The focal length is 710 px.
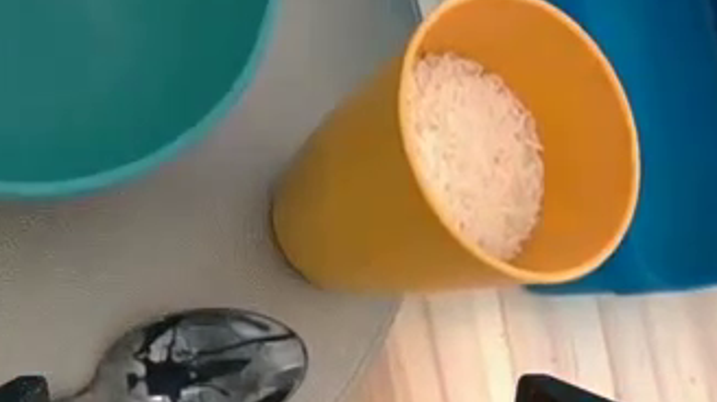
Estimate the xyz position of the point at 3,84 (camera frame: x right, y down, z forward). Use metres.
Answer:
(-0.114, -0.039, 0.218)

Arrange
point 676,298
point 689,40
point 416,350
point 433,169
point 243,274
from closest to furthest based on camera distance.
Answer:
point 433,169 → point 243,274 → point 416,350 → point 676,298 → point 689,40

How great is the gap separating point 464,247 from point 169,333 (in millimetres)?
99

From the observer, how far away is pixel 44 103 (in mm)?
220

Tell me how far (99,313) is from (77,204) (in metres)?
0.039

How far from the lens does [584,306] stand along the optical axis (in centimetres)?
35.1

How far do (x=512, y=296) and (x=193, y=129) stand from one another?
19.6 centimetres

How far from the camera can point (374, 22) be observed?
1.055 feet

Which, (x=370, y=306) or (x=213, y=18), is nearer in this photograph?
(x=213, y=18)

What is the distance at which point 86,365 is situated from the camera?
22.1 cm

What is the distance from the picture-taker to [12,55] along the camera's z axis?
222mm

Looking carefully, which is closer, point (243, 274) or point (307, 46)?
point (243, 274)

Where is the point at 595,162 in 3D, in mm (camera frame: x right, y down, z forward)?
(67, -10, 225)

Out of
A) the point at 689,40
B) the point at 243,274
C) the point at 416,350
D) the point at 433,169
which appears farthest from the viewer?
the point at 689,40

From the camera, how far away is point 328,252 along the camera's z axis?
230 millimetres

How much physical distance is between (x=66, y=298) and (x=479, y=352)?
6.97 inches

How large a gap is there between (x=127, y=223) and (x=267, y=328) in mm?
62

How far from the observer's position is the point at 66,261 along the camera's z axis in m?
0.226

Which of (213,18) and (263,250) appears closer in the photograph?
(213,18)

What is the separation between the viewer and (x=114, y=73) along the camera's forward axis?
0.229m

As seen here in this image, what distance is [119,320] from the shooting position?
0.231 m

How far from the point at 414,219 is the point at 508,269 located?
26 millimetres

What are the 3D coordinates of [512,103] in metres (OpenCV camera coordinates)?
(0.046, -0.029, 0.235)
